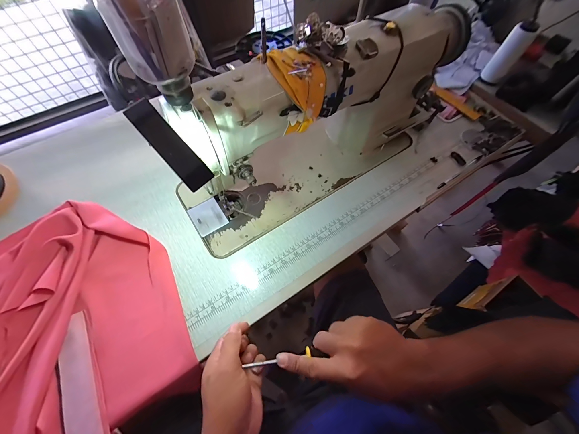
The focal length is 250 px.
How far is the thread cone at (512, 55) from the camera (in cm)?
53.8
